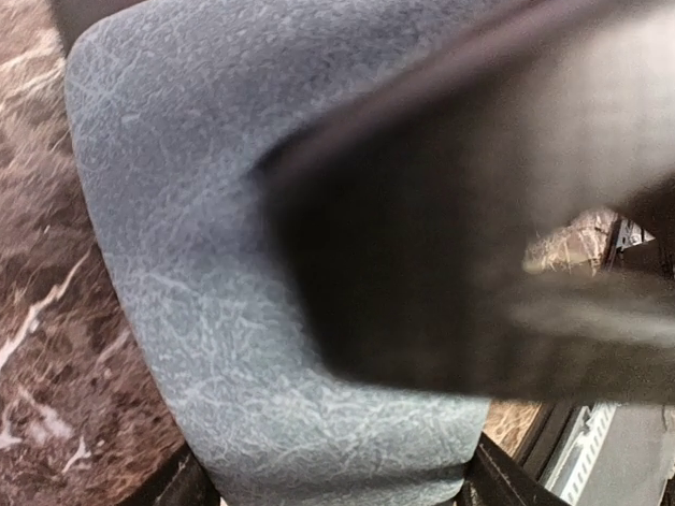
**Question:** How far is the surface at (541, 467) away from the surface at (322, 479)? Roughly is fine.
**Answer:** around 0.25 meters

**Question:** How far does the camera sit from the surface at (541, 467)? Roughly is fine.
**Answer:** around 0.22 meters

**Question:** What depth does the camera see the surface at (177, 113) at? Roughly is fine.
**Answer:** around 0.04 meters

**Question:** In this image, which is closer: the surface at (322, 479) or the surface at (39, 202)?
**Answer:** the surface at (322, 479)

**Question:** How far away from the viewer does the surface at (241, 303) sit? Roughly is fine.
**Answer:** around 0.05 meters

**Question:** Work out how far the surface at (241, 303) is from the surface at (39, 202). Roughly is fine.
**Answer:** around 0.13 meters

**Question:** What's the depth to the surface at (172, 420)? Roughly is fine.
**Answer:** around 0.12 meters

